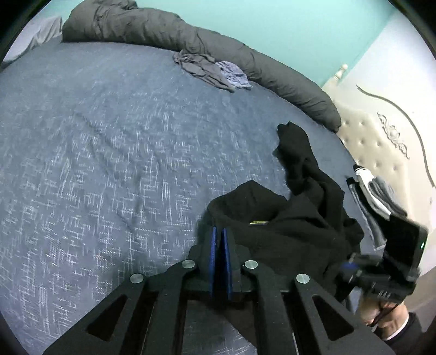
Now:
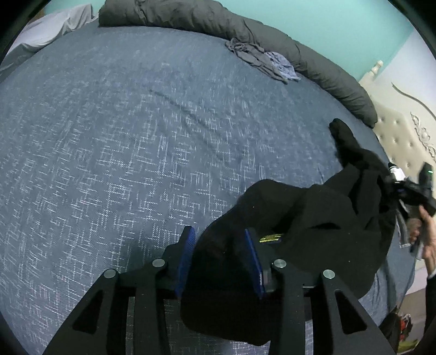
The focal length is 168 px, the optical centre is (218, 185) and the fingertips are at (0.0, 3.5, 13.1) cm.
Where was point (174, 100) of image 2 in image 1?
[89, 120]
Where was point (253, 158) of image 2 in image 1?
[155, 175]
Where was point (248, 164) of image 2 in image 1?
[150, 182]
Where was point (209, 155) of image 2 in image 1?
[105, 175]
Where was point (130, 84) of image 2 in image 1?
[59, 106]
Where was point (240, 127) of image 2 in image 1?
[149, 141]
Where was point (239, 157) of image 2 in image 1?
[137, 175]
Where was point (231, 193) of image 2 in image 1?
[124, 215]
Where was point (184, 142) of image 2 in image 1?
[84, 164]
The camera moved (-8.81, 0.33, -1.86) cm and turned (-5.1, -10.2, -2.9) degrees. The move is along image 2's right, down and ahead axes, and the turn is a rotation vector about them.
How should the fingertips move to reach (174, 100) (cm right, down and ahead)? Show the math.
Same point in image 1: (89, 120)
Lens distortion: too large to triangulate
Depth ≈ 22.3 cm
Right of the camera ≈ -6.6 cm
Down from the camera ≈ -12.9 cm
From the fingertips = (right, down, depth) - fingertips = (-6.6, -12.9, 22.3) - (0.0, 3.5, 13.1) = (-6.6, -16.4, 9.2) cm
Between the fingers? no
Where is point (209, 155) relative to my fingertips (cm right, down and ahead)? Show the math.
Same point in image 1: (105, 175)
Lens distortion: too large to triangulate
Depth ≈ 19.9 cm
Right of the camera = (x - centre x) × depth / focal length = (209 - 218) × 19.9 / 168 = -1.1 cm
Down from the camera = (y - centre y) × depth / focal length = (155 - 185) × 19.9 / 168 = -3.6 cm
From the fingertips = (right, down, depth) - fingertips = (-1.1, -3.6, 19.9) - (0.0, 3.5, 13.1) = (-1.1, -7.1, 6.8) cm
Between the fingers? no
